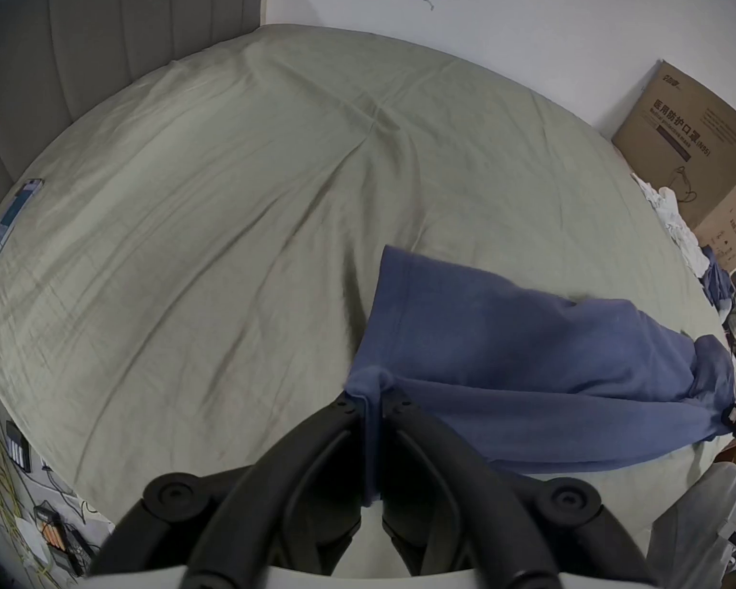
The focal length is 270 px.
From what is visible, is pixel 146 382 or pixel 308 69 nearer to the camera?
pixel 146 382

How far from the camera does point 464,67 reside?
0.58 metres

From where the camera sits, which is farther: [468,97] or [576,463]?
[468,97]

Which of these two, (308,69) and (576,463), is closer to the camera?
(576,463)

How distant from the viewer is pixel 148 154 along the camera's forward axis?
200mm

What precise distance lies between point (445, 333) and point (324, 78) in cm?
42.0

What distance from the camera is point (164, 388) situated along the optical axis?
4.90 inches

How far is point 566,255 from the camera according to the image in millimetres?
238

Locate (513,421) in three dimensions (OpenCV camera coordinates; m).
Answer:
(0.088, 0.080, 0.142)

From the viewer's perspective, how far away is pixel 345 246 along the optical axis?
0.624ft

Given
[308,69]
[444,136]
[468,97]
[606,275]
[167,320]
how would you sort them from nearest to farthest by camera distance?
[167,320]
[606,275]
[444,136]
[308,69]
[468,97]

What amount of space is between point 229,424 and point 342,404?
0.08 m

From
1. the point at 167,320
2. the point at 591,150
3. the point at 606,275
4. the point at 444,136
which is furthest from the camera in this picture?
the point at 591,150

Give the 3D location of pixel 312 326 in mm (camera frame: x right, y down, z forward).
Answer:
(-33, 19, 160)

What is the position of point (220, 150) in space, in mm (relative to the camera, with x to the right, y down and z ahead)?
(-146, -139, 218)

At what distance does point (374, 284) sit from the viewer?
181 millimetres

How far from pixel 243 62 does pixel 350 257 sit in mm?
489

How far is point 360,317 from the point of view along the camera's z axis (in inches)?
6.65

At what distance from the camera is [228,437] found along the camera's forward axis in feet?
0.40

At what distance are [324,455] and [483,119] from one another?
0.49 m

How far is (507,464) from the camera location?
13.1 cm

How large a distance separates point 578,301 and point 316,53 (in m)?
0.64

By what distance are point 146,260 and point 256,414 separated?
0.440ft
